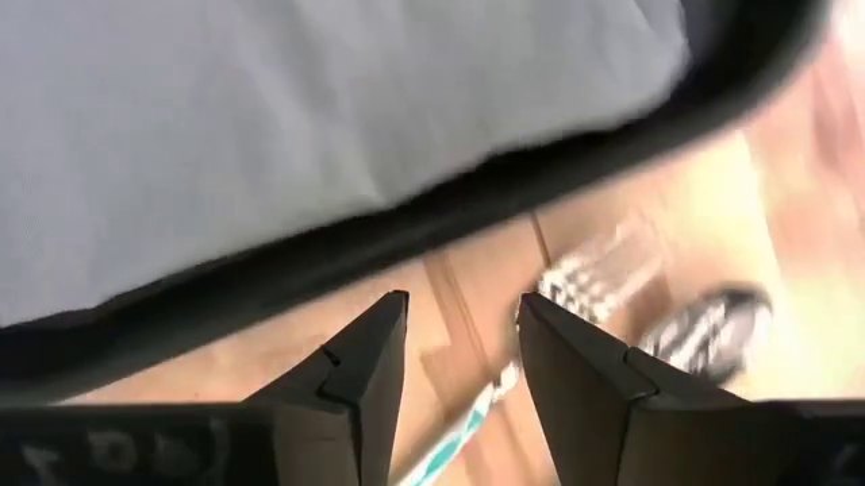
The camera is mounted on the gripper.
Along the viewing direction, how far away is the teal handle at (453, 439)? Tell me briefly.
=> I'd estimate 19.0 cm.
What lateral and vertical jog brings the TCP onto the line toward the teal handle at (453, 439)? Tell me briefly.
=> Move the gripper 0.1 cm to the left and 9.1 cm down.
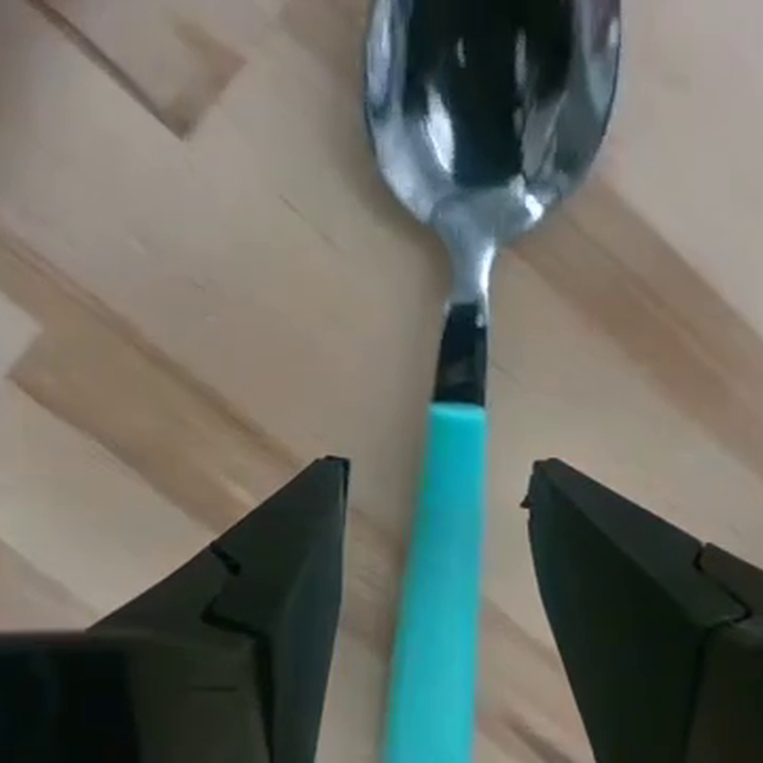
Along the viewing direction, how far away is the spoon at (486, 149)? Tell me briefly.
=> I'd estimate 11.6 cm.
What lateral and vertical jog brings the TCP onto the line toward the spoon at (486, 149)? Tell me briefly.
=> Move the gripper 0.6 cm to the right and 5.2 cm up.
